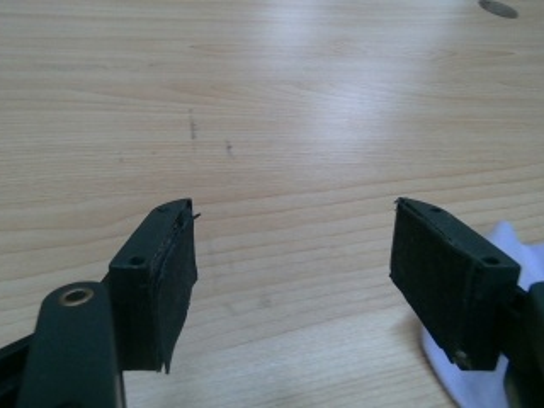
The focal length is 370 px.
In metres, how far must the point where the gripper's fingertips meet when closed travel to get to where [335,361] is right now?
0.07

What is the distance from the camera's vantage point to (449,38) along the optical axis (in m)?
0.37

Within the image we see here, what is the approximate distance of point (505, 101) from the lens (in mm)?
313

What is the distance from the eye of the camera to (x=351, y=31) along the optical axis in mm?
349

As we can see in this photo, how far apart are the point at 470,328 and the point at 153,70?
254 mm

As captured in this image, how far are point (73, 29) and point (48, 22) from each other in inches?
0.85

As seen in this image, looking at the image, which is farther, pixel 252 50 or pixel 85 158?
pixel 252 50

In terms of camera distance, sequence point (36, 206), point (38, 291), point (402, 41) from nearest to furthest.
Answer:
point (38, 291) < point (36, 206) < point (402, 41)

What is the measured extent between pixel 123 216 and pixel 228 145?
0.254ft

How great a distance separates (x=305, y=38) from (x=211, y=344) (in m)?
0.27

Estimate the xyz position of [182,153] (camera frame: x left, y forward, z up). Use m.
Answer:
(0.053, 0.215, 0.029)

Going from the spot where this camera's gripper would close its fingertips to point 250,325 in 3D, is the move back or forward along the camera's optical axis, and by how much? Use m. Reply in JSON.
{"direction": "forward", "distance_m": 0.045}

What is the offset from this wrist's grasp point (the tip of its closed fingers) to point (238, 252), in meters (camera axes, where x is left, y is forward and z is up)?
(0.021, 0.066, -0.016)

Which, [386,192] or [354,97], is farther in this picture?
[354,97]

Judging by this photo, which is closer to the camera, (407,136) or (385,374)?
(385,374)

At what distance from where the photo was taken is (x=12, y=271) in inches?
6.07

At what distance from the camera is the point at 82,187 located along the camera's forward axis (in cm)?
18.7

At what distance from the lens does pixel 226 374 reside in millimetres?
144

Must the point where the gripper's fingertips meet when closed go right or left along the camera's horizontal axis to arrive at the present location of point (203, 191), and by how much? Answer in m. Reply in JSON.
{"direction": "left", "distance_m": 0.042}

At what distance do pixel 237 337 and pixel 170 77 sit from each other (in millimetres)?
189

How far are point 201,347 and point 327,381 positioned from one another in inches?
2.08

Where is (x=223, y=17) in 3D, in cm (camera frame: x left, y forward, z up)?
(4.4, 32.6, 16.6)

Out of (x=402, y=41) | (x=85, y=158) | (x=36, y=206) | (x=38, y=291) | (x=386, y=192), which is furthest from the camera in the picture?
(x=402, y=41)

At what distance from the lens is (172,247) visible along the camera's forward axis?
8.1cm

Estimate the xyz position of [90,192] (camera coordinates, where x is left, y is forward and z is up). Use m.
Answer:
(0.094, 0.186, 0.006)

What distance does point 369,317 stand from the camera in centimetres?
17.0

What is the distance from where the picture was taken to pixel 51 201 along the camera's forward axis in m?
0.18
